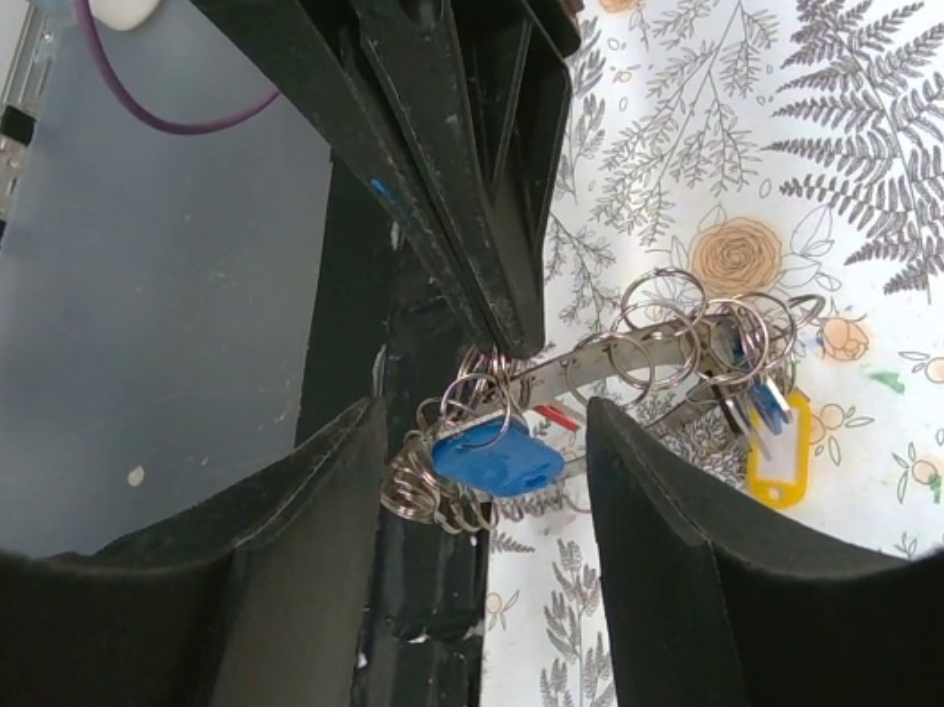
Would a rule saying the gripper must be to the left of the yellow tag at x=779, y=478, in the camera's view, be satisfied? Answer: Yes.
Which way, left or right in the camera view, would the yellow tag at x=779, y=478 need to slide to close the horizontal gap with the blue key at x=519, y=465? Answer: Left.
For the yellow tag at x=779, y=478 and the blue key at x=519, y=465 to be equally far from the camera by moving only the yellow tag at x=779, y=478, should the yellow tag at x=779, y=478 go toward the camera or away from the camera? Answer: Toward the camera.
